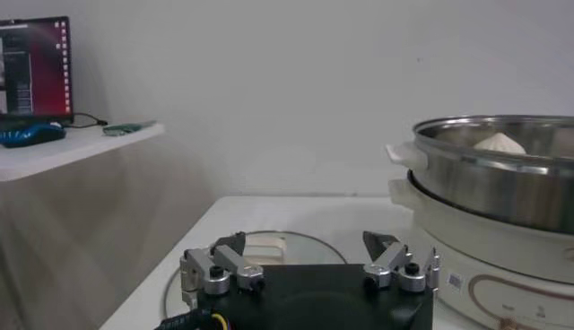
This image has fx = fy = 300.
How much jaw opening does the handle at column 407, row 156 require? I'd put it at 5 cm.
